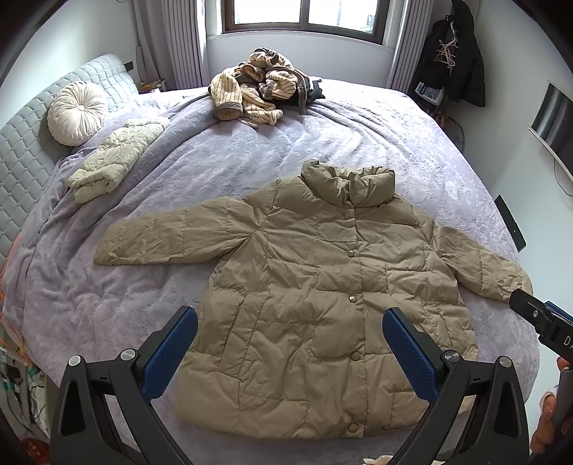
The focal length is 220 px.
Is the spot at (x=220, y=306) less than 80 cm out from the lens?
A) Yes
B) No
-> A) Yes
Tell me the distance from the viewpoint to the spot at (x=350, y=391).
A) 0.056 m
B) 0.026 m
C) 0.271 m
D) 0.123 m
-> C) 0.271 m
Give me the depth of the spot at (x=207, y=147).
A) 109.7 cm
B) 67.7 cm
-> B) 67.7 cm
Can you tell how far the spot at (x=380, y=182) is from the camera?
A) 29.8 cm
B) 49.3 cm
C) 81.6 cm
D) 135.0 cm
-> B) 49.3 cm
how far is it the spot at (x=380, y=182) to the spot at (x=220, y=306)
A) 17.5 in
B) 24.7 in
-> A) 17.5 in
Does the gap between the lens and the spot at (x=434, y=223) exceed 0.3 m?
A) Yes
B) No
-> A) Yes
